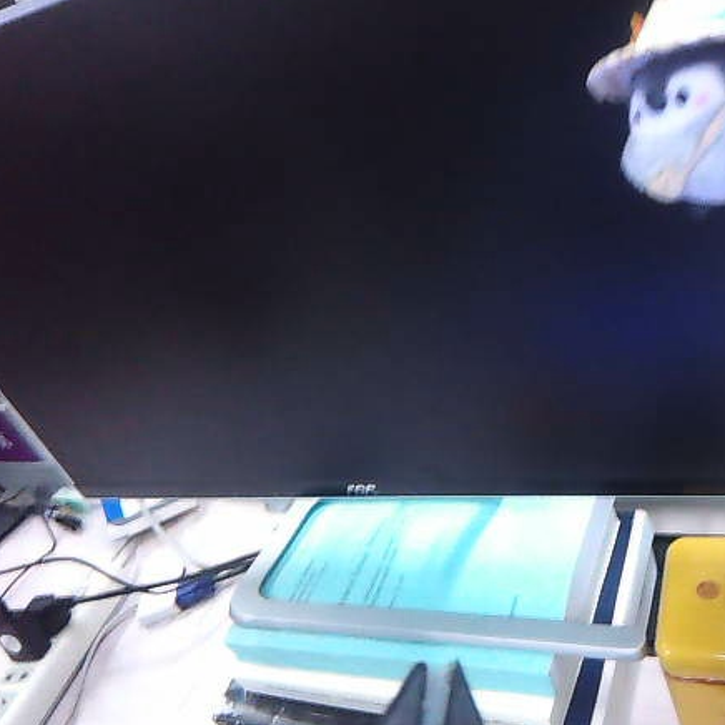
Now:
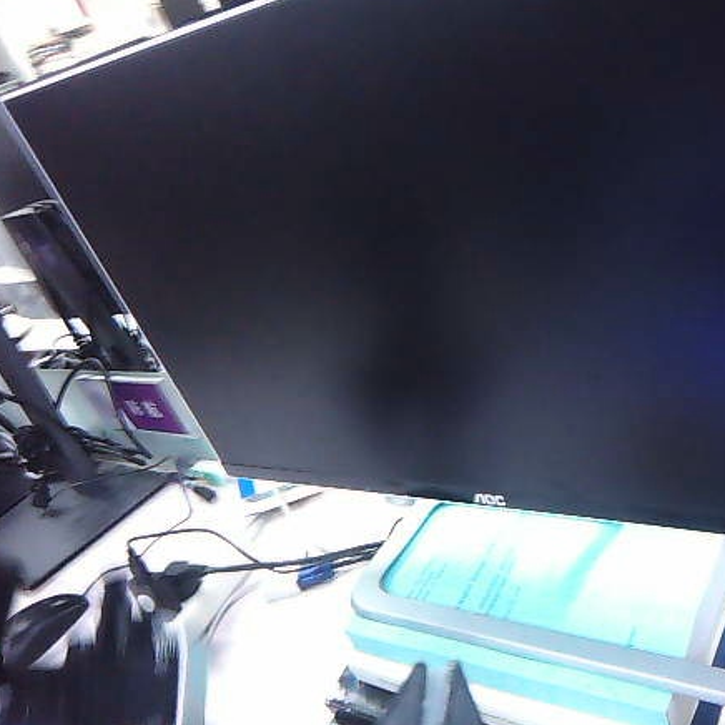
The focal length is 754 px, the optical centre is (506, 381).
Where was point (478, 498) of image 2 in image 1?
[350, 489]
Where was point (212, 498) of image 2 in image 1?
[77, 526]
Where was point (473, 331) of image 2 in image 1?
[321, 322]
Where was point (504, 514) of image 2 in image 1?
[385, 504]
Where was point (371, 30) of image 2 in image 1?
[174, 17]
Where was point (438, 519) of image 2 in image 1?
[317, 518]
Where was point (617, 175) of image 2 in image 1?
[442, 154]
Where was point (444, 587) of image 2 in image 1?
[327, 585]
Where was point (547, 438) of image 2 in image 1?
[410, 422]
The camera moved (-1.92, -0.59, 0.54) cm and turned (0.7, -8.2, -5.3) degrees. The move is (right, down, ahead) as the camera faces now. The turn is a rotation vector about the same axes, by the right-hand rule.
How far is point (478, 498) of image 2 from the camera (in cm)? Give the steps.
In image 1: (350, 489)
Lens distortion: small
Without the rotation = (350, 489) rotated by (-0.7, 8.2, 5.3) degrees = (450, 487)
Disparity in x = 450 − 478 = -28 px
Pixels from centre = 450 − 506 = -56 px
Depth = (focal length × move right − pixels from centre × move ahead) ÷ disparity = (754 × (-1.92) − (-56) × 0.54) ÷ (-28) = (-1447.68 − (-30.24)) ÷ (-28) = -1417.44 ÷ (-28) = 50.6 cm
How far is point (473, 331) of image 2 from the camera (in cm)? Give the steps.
In image 1: (321, 322)
Lens distortion: small
Without the rotation = (321, 322) rotated by (-0.7, 8.2, 5.3) degrees = (438, 321)
Disparity in x = 438 − 473 = -35 px
Pixels from centre = 438 − 506 = -68 px
Depth = (focal length × move right − pixels from centre × move ahead) ÷ disparity = (754 × (-1.92) − (-68) × 0.54) ÷ (-35) = (-1447.68 − (-36.72)) ÷ (-35) = -1410.96 ÷ (-35) = 40.3 cm
